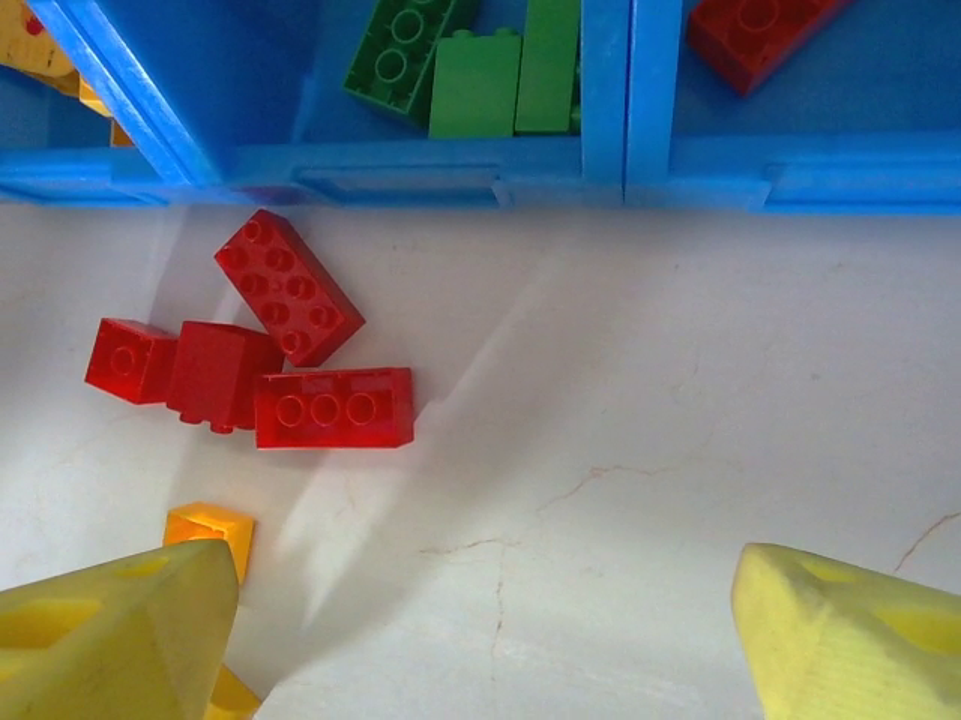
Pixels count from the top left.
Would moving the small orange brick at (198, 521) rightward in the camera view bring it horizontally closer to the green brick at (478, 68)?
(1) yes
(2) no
1
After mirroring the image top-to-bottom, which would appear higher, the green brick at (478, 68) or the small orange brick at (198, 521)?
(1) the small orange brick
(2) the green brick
1
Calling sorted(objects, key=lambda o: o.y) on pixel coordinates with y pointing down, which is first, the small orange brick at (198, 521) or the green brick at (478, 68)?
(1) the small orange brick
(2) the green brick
2
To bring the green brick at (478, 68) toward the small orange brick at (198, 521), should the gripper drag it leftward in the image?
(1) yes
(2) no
1
